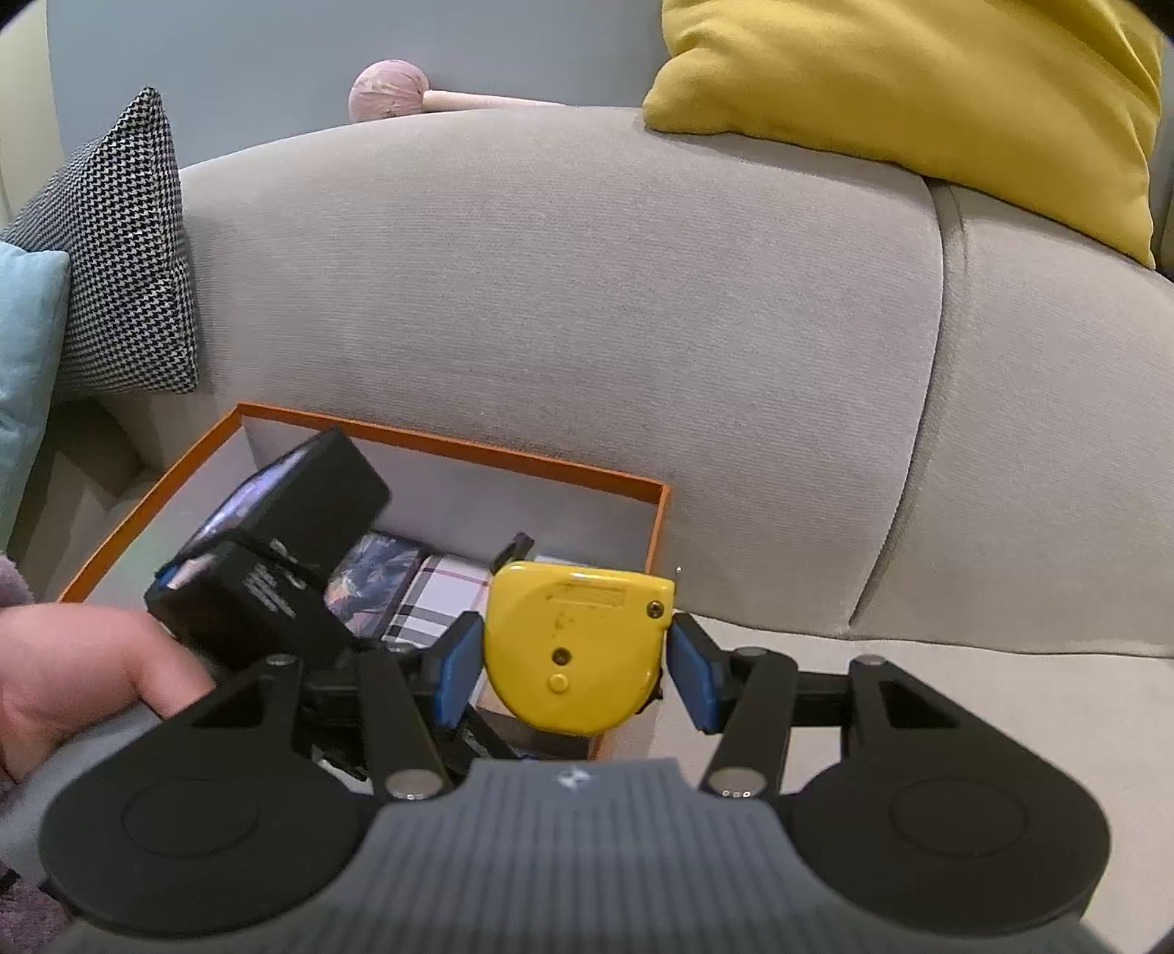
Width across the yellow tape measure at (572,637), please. 3.8 cm
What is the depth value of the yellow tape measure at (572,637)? 11.5 cm
